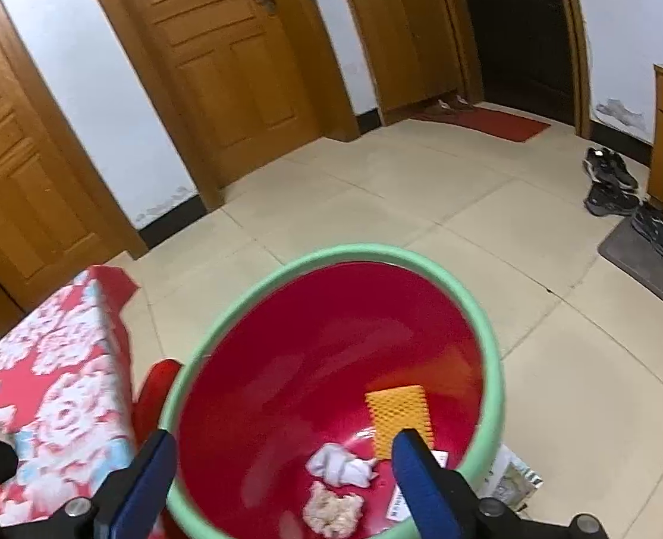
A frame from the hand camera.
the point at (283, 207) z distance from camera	63.1 inches
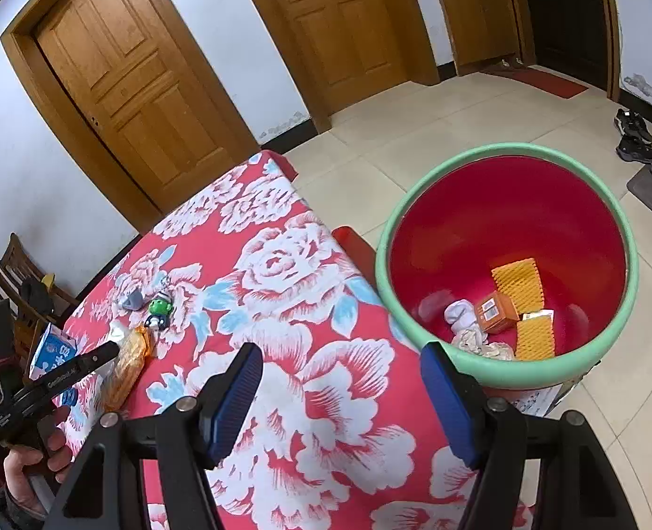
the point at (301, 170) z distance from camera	58.6 inches
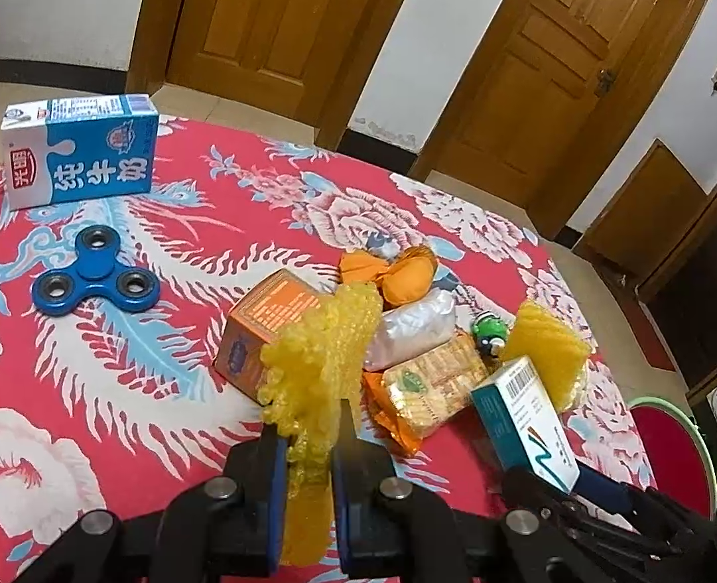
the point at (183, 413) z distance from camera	6.7 inches
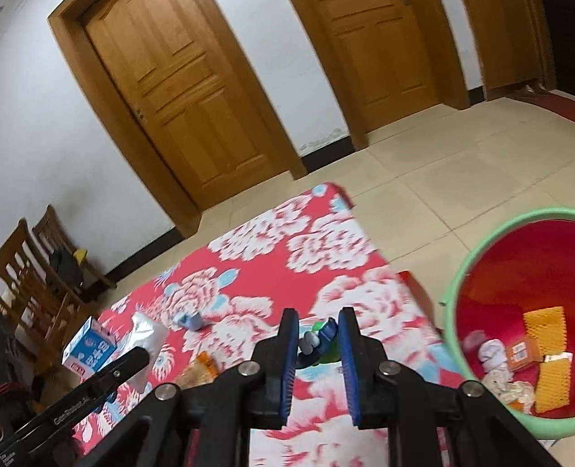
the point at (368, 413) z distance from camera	2.4 inches
